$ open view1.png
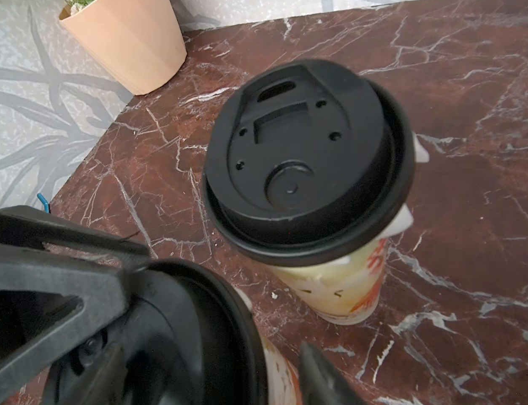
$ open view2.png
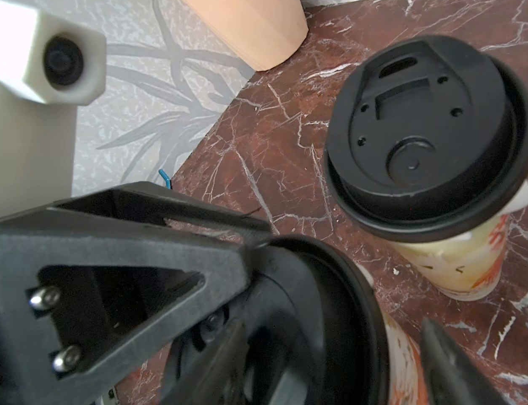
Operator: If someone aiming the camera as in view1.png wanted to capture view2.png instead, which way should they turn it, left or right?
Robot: left
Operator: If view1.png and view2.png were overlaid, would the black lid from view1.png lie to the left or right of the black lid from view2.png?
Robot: left
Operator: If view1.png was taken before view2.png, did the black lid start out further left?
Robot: yes
